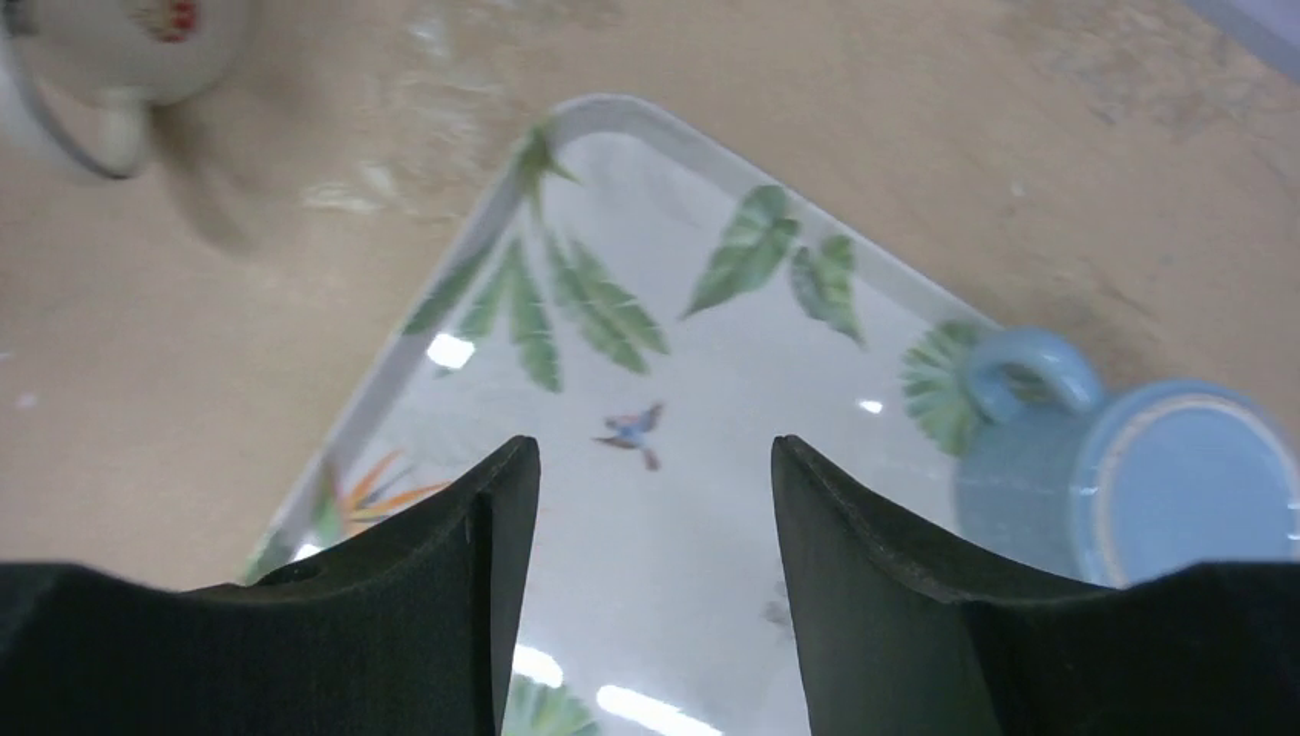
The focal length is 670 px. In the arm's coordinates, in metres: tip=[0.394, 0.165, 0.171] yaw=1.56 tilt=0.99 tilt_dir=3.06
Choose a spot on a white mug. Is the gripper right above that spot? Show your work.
White mug: at (132, 54)
Going straight down, the gripper lands at: (622, 442)
Offset right in the image: about -0.190 m
Offset up in the image: about 0.147 m
Image right, in the arm's axes = (cos(yaw), sin(yaw)) = (cos(1.56), sin(1.56)) = (0.011, 1.000)
Image up, in the arm's axes = (-sin(yaw), cos(yaw)) = (-1.000, 0.011)
Move = offset right * image right + offset up * image up = -0.190 * (0.011, 1.000) + 0.147 * (-1.000, 0.011) = (-0.149, -0.188) m
New position = tip + move = (0.394, 0.165) + (-0.149, -0.188) = (0.245, -0.023) m
Distance to move = sqrt((-0.149)^2 + (-0.188)^2) = 0.240 m
Lined up (within 0.02 m)? 0.240 >= 0.02, so no
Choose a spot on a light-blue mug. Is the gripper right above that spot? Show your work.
Light-blue mug: at (1121, 486)
Going straight down, the gripper lands at: (622, 442)
Offset right in the image: about 0.175 m
Offset up in the image: about -0.016 m
Image right, in the arm's axes = (cos(yaw), sin(yaw)) = (cos(1.56), sin(1.56)) = (0.011, 1.000)
Image up, in the arm's axes = (-sin(yaw), cos(yaw)) = (-1.000, 0.011)
Move = offset right * image right + offset up * image up = 0.175 * (0.011, 1.000) + (-0.016) * (-1.000, 0.011) = (0.018, 0.175) m
New position = tip + move = (0.394, 0.165) + (0.018, 0.175) = (0.412, 0.340) m
Distance to move = sqrt(0.018^2 + 0.175^2) = 0.176 m
Lined up (within 0.02 m)? 0.176 >= 0.02, so no
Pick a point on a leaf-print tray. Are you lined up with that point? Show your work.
Leaf-print tray: at (661, 321)
Going straight down, the gripper lands at: (622, 442)
Offset right in the image: about 0.017 m
Offset up in the image: about 0.055 m
Image right, in the arm's axes = (cos(yaw), sin(yaw)) = (cos(1.56), sin(1.56)) = (0.011, 1.000)
Image up, in the arm's axes = (-sin(yaw), cos(yaw)) = (-1.000, 0.011)
Move = offset right * image right + offset up * image up = 0.017 * (0.011, 1.000) + 0.055 * (-1.000, 0.011) = (-0.055, 0.018) m
New position = tip + move = (0.394, 0.165) + (-0.055, 0.018) = (0.339, 0.183) m
Distance to move = sqrt((-0.055)^2 + 0.018^2) = 0.058 m
Lined up (within 0.02 m)? 0.058 >= 0.02, so no
